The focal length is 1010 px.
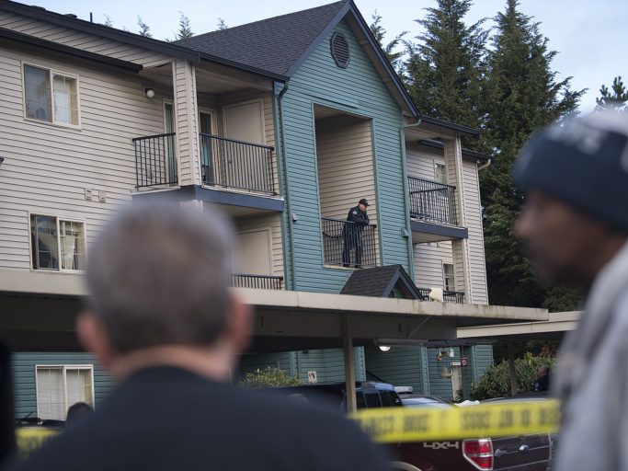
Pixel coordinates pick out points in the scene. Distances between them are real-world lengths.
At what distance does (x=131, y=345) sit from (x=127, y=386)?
0.26 feet

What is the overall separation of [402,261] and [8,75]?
40.7 ft

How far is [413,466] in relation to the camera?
475 inches

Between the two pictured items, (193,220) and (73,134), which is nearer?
(193,220)

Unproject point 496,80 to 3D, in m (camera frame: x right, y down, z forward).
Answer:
(9.16, -7.76, 50.57)

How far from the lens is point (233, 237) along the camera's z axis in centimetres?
2486

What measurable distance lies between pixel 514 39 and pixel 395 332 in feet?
123

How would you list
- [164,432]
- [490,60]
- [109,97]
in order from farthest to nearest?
[490,60] > [109,97] > [164,432]

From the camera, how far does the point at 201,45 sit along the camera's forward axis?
2919 cm

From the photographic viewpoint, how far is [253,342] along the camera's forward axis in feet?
62.3

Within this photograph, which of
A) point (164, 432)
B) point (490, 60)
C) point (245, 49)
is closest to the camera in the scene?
point (164, 432)

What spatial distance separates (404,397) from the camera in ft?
50.7

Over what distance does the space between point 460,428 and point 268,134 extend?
63.8 ft

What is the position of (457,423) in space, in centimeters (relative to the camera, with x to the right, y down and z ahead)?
(88, 115, 620)

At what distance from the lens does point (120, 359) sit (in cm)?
192

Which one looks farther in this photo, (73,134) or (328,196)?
(328,196)

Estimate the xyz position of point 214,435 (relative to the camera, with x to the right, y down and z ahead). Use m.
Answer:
(-0.17, 0.35, 1.75)

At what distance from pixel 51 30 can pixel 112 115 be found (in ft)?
7.38

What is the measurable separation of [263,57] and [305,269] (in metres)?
5.80

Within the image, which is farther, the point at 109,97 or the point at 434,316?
the point at 109,97

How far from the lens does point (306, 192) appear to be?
2589 centimetres

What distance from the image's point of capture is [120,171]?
75.1ft

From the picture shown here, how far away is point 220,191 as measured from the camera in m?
22.7
